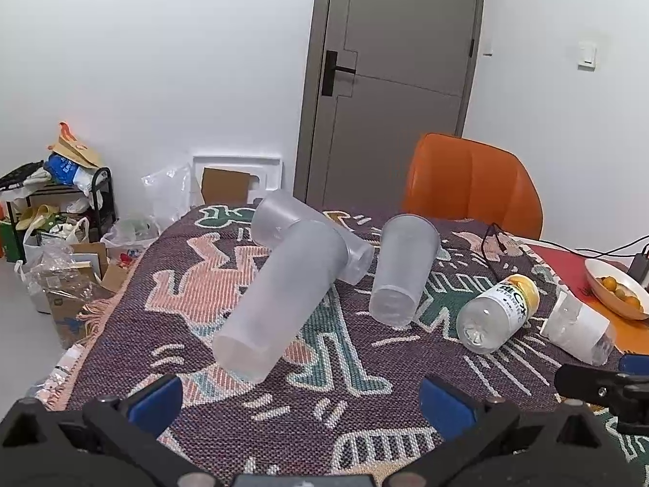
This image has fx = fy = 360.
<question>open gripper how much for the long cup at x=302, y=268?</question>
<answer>6.1 cm</answer>
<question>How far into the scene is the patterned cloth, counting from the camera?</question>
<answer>28.5 cm</answer>
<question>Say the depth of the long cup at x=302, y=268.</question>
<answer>34.6 cm</answer>
